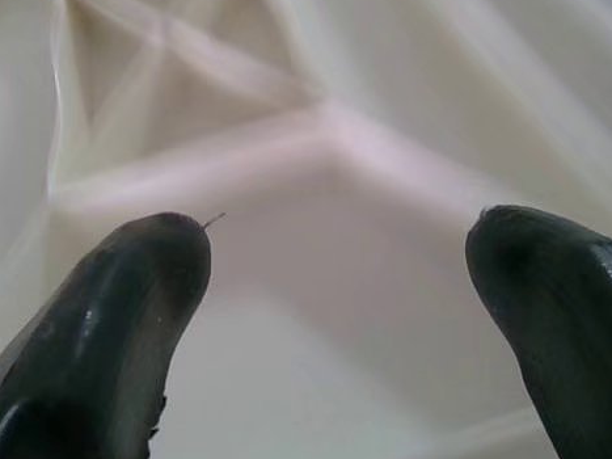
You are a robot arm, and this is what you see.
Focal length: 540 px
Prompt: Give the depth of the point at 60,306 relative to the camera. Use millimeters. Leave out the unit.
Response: 64

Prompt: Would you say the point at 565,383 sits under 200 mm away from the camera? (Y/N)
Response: Y

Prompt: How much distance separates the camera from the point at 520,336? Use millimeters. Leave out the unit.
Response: 84

